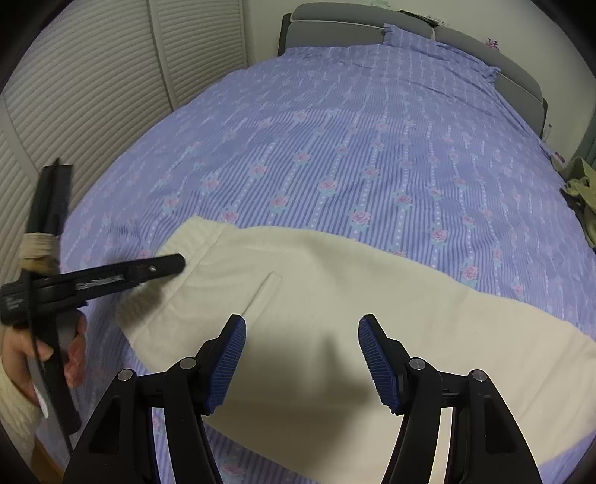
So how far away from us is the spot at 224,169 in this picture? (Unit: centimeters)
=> Around 30.6 centimeters.
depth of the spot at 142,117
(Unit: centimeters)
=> The spot at 142,117 sits about 82.1 centimeters away.
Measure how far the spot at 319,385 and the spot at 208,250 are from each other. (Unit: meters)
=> Best guess: 0.160 meters.
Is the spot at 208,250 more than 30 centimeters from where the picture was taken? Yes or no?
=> no
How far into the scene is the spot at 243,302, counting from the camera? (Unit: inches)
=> Close to 7.6 inches.
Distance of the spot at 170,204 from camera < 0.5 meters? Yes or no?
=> yes
